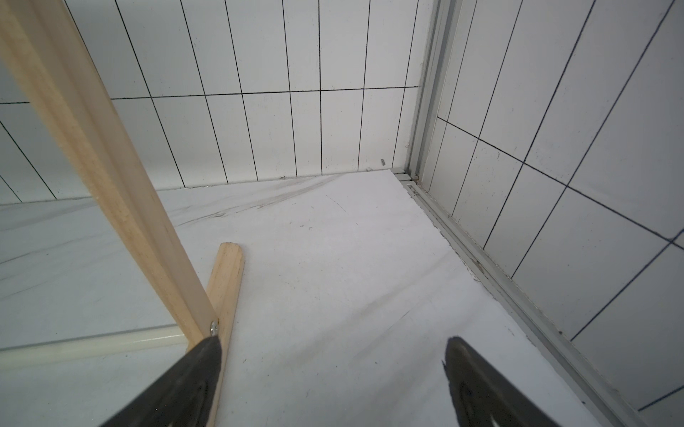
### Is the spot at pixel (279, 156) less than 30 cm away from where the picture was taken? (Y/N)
N

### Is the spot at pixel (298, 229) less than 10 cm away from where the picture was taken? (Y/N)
N

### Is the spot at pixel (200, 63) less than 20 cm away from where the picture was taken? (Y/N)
N

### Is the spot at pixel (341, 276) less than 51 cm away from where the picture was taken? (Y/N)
Y

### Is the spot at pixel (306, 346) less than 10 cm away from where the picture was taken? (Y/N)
N

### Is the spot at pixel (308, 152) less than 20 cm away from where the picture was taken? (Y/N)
N

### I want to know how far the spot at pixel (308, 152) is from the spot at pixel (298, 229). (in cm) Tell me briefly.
About 16.7 cm.

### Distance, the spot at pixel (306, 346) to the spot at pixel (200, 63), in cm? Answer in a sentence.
They're about 38.2 cm apart.

